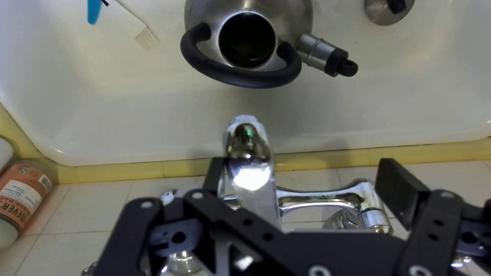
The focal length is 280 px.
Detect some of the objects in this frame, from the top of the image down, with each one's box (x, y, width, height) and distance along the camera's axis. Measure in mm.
- stainless steel kettle: [180, 0, 178, 89], 376 mm
- white sink: [0, 0, 491, 165], 513 mm
- white brush: [96, 0, 64, 52], 458 mm

